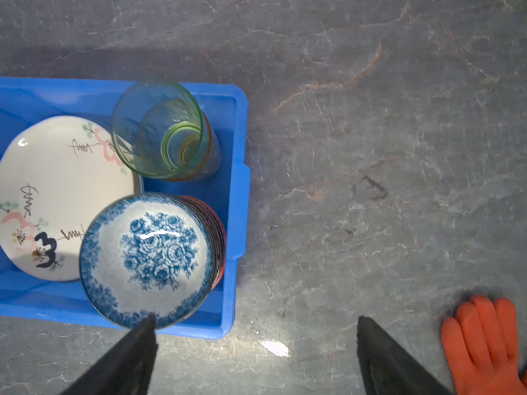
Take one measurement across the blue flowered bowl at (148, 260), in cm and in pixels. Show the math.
True span ≈ 11.6 cm
Opposite edges: (126, 197), (165, 326)
Span in the image = sqrt((165 - 126)^2 + (326 - 197)^2) = 135 px
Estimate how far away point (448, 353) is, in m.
0.303
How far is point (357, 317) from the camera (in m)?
0.320
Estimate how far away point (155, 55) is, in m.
0.354
